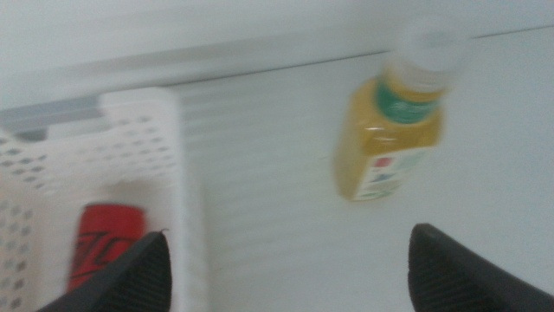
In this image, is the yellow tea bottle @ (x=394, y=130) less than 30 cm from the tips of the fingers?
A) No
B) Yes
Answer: B
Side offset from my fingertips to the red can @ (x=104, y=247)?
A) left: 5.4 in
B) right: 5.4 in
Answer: A
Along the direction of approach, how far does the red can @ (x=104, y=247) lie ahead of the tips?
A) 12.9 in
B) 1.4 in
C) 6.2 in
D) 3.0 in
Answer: C
